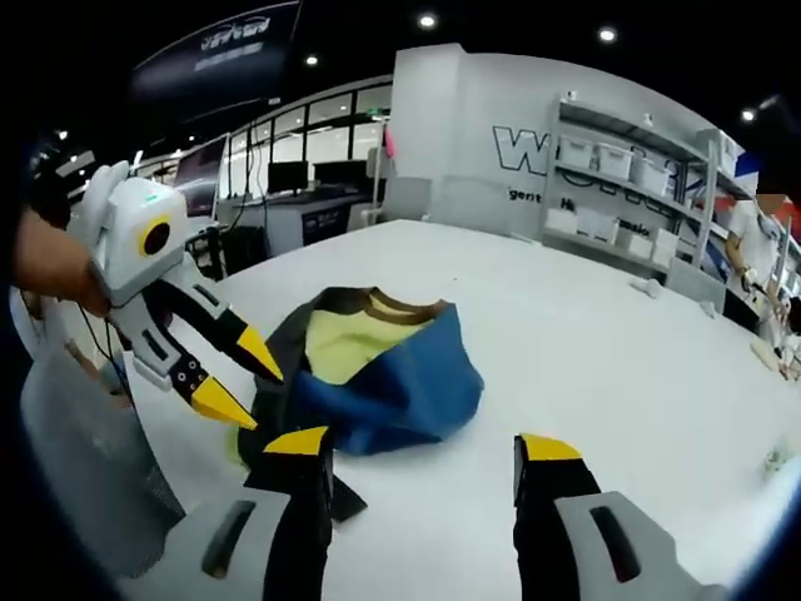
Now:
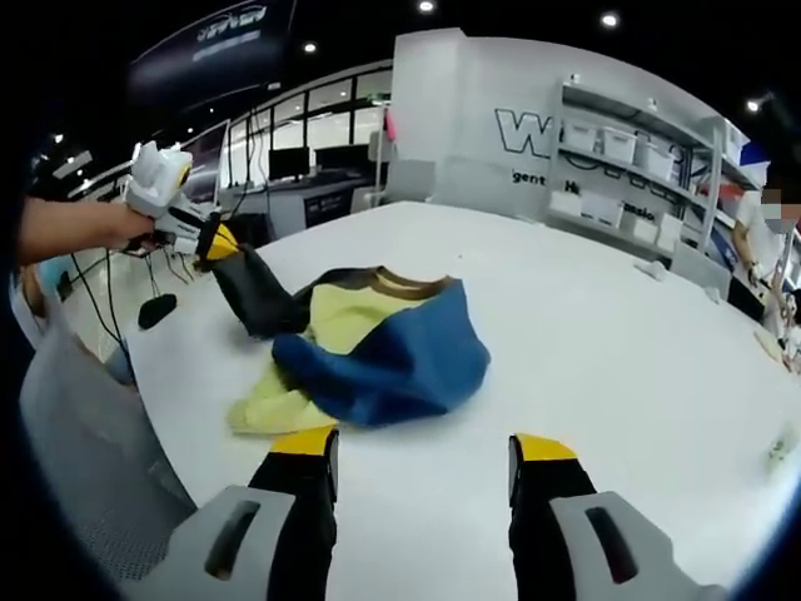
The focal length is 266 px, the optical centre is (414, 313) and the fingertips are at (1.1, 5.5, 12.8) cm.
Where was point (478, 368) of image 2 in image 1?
[472, 396]
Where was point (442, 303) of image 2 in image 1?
[436, 329]
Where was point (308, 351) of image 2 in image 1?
[303, 381]
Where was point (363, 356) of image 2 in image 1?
[358, 386]
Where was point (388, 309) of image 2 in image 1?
[382, 336]
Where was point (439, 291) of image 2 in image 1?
[433, 315]
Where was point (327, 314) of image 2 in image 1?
[321, 342]
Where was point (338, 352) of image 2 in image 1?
[333, 382]
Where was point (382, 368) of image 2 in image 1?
[376, 398]
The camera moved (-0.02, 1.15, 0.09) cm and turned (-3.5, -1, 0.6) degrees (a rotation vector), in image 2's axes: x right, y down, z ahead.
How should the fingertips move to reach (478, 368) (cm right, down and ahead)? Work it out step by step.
Same point in image 1: (472, 396)
Lens distortion: too large to triangulate
Depth by eye ≈ 23.3 cm
Right of the camera ≈ 5.8 cm
Down from the camera ≈ 5.0 cm
From the fingertips = (right, down, depth) - fingertips = (5.8, 5.0, 23.3) - (1.1, 5.5, 12.8) = (4.7, -0.5, 10.5) cm
Would the fingertips close on that exact spot? no
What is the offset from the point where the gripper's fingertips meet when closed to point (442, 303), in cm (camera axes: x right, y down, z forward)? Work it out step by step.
Same point in image 1: (436, 329)
Lens distortion: small
With the camera's turn undone = (436, 329) rotated by (3.5, 1, -0.6) degrees = (441, 312)
Parallax in y = 312 - 303 = 9 px, too small to triangulate
Depth by eye ≈ 32.3 cm
Right of the camera = (x - centre x) × depth / focal length = (442 - 414) × 32.3 / 266 = 3.4 cm
Down from the camera = (y - centre y) × depth / focal length = (303 - 313) × 32.3 / 266 = -1.2 cm
From the fingertips = (right, down, depth) - fingertips = (3.4, -1.2, 32.3) - (1.1, 5.5, 12.8) = (2.3, -6.7, 19.5) cm
Would the fingertips close on that exact spot? no
